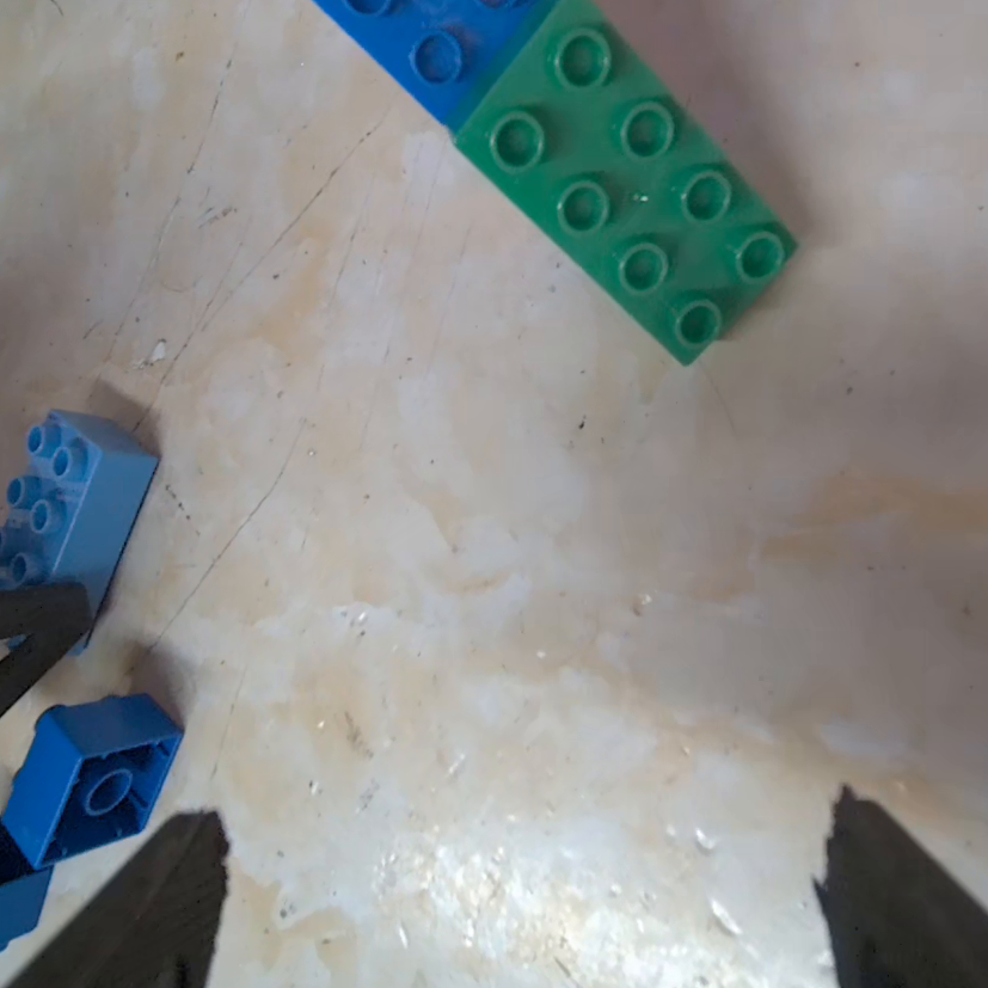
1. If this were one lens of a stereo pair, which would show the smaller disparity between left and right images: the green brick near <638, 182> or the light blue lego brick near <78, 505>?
the light blue lego brick
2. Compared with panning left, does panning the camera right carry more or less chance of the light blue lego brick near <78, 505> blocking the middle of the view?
less
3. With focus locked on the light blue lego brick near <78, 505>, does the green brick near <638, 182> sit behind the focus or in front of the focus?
in front of the focus
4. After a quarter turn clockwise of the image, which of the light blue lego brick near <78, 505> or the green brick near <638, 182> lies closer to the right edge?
the green brick
